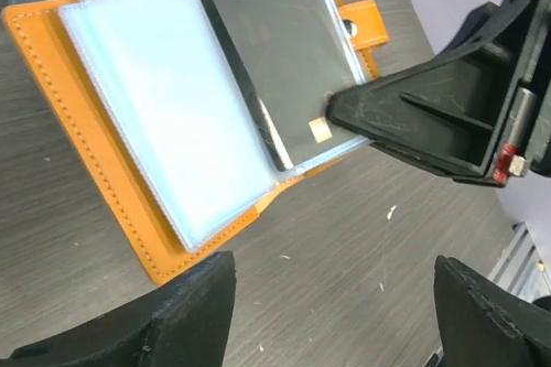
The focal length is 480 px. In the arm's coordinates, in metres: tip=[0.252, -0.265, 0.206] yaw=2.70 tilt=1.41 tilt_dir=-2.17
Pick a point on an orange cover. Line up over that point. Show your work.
Orange cover: at (31, 18)
Where the gripper would land: (97, 347)
Error right in the image ~ -0.092 m
Error up in the image ~ 0.067 m
Image right, in the arm's axes = (cos(yaw), sin(yaw)) = (cos(2.70), sin(2.70)) = (-0.904, 0.427)
Image up, in the arm's axes = (-sin(yaw), cos(yaw)) = (-0.427, -0.904)
Move = error right * image right + error up * image up = -0.092 * (-0.904, 0.427) + 0.067 * (-0.427, -0.904) = (0.055, -0.100) m
Target = tip + move = (0.252, -0.265) + (0.055, -0.100) = (0.307, -0.365) m
Length of the move = sqrt(0.055**2 + (-0.100)**2) = 0.114 m
Lined up already (within 0.02 m)? 0.114 >= 0.02, so no
